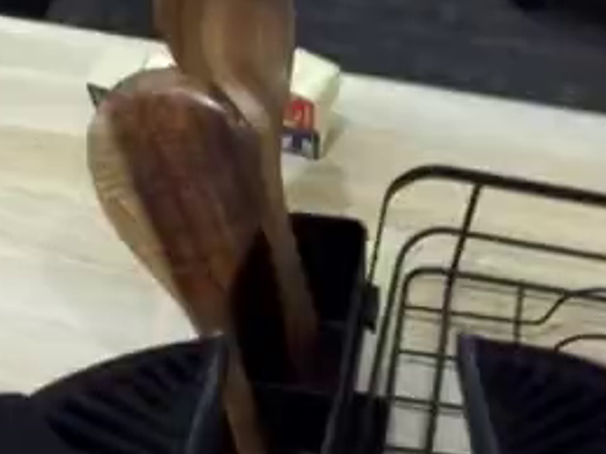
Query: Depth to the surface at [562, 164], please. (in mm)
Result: Looks like 547 mm.
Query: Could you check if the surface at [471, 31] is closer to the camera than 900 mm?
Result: no
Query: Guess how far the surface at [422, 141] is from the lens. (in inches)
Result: Depth: 21.9 in.
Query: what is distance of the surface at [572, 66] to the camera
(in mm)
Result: It's 1757 mm away.
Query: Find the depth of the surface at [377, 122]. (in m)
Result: About 0.564 m from the camera.
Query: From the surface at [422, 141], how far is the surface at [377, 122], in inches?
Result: Just about 1.3 in.
